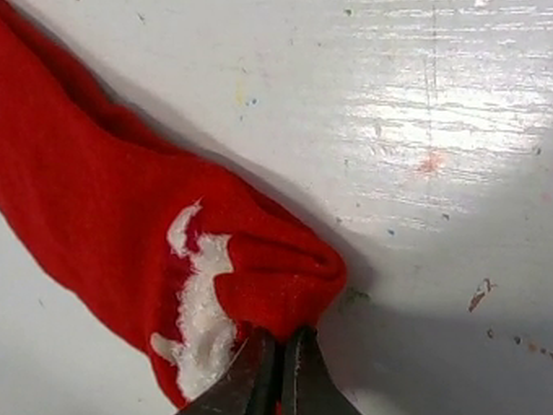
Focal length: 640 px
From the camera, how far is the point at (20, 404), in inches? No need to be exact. 14 inches
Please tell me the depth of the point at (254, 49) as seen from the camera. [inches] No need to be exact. 5 inches
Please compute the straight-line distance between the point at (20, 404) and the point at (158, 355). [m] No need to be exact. 0.20 meters
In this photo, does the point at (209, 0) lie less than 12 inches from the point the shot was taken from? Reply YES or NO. YES
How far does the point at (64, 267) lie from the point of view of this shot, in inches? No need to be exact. 8 inches
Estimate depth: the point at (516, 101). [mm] 101 millimeters
